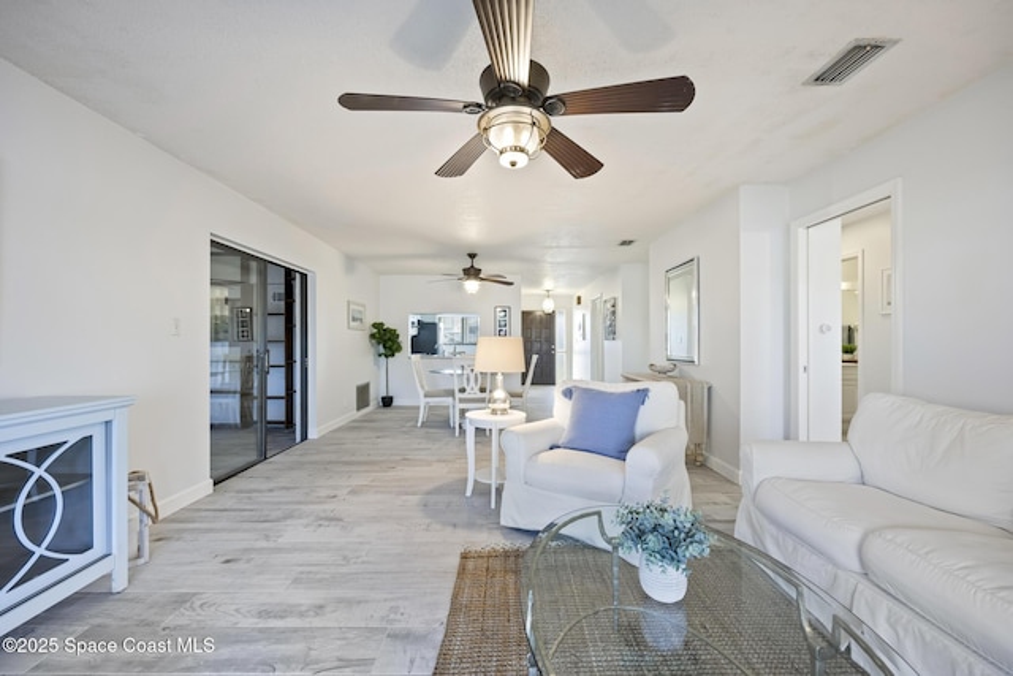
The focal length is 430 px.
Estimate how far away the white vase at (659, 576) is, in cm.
132.9
